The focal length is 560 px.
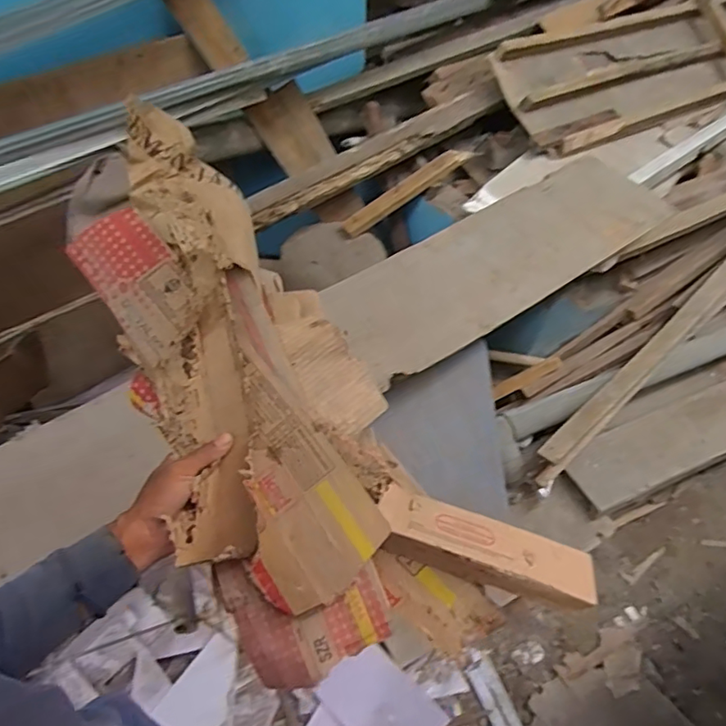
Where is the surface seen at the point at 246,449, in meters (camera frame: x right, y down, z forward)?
(-0.129, 0.096, 0.615)

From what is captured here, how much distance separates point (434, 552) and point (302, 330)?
290mm

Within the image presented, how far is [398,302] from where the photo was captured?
1373 millimetres

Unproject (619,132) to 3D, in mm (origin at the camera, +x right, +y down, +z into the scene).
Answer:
(922, -828, 1994)

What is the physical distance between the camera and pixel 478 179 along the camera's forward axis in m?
2.08

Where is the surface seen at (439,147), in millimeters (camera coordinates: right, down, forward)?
(268, -756, 1943)

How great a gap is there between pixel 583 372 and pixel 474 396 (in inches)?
26.41

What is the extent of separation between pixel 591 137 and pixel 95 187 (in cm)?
159.7

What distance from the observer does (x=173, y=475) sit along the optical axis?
58.5 centimetres

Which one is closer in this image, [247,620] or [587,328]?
[247,620]

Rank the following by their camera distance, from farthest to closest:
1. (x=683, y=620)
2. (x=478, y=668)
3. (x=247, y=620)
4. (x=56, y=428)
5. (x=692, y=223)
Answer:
(x=692, y=223) > (x=683, y=620) > (x=478, y=668) > (x=56, y=428) > (x=247, y=620)

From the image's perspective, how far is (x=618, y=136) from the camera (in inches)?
79.27

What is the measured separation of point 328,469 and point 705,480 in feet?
5.91

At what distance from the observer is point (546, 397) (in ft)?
5.99

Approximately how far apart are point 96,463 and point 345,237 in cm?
109.2

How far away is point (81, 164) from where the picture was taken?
125.2 cm

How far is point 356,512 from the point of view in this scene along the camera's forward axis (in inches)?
22.93

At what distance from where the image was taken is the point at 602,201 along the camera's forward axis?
1.60 meters

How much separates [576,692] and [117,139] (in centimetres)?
177.1

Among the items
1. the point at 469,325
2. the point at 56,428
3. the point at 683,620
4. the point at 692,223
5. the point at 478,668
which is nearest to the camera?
the point at 56,428

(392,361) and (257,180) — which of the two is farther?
(257,180)

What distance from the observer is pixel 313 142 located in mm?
1798

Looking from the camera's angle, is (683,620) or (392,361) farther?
(683,620)
